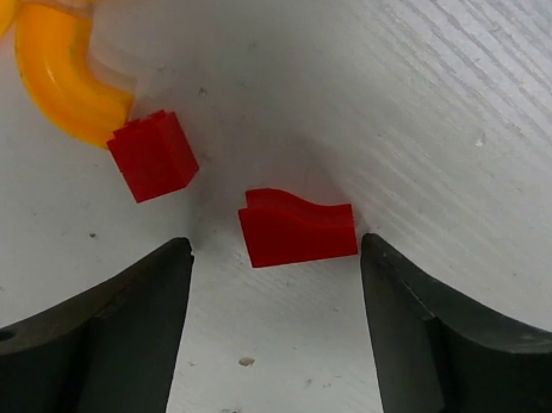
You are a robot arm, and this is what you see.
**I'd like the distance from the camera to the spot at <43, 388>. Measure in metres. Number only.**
0.063

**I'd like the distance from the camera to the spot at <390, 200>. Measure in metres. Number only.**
0.143

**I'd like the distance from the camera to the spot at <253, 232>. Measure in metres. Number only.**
0.137

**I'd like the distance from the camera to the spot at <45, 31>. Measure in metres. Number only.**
0.124

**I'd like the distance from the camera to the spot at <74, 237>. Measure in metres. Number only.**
0.159

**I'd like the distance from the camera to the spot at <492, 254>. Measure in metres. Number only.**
0.147

